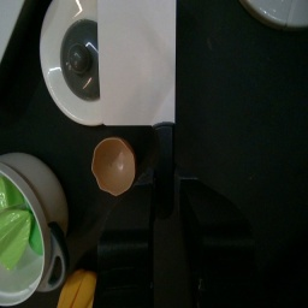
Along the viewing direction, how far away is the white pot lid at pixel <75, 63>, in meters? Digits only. 0.16
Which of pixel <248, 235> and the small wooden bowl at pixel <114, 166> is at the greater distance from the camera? small wooden bowl at pixel <114, 166>
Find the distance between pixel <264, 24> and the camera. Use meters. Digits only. 0.17
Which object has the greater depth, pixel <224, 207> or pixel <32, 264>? pixel <32, 264>
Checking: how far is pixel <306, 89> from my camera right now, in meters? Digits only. 0.17
